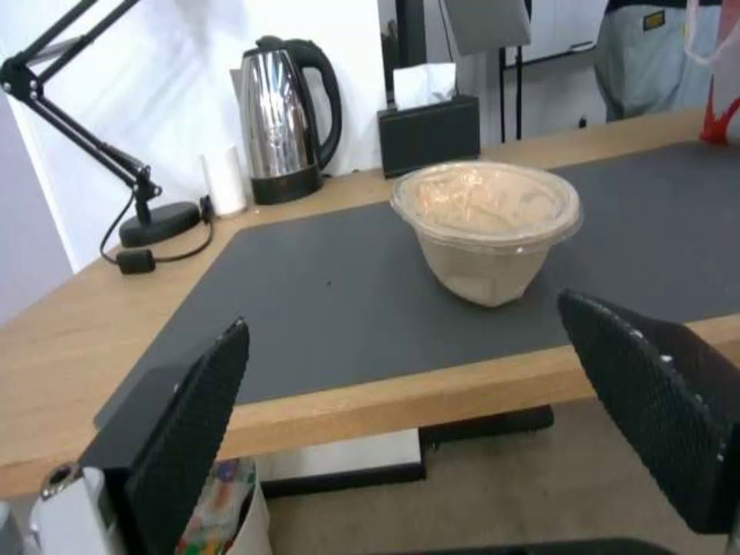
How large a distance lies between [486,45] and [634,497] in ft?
5.01

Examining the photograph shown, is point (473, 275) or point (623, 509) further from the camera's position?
point (623, 509)

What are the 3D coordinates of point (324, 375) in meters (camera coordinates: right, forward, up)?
(-0.034, 0.287, -0.052)

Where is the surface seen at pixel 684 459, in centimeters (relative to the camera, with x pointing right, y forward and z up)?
(6.4, 7.5, -2.6)

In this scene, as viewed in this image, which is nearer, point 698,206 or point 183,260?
point 698,206

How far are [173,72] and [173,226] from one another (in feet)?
1.02

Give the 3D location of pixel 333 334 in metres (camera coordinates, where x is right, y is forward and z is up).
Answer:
(-0.032, 0.330, -0.033)

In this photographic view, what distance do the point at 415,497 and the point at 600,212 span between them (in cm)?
96.3

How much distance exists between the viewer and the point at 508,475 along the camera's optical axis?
3.967 feet

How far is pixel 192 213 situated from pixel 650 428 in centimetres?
76.3

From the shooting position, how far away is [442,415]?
0.26 m

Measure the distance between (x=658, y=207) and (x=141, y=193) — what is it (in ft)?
2.60

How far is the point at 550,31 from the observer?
2436 millimetres

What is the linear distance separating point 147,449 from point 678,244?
420mm

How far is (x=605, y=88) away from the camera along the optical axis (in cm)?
122.7

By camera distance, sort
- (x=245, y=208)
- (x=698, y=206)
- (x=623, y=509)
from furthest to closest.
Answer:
(x=623, y=509) > (x=245, y=208) > (x=698, y=206)

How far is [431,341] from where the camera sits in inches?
11.62

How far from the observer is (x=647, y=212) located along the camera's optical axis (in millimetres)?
404

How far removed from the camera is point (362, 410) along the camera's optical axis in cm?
25.5

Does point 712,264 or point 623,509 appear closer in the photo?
point 712,264

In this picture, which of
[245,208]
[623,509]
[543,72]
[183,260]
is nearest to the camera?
[183,260]

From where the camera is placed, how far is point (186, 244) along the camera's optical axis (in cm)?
63.6

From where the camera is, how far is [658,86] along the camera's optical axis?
108.4cm
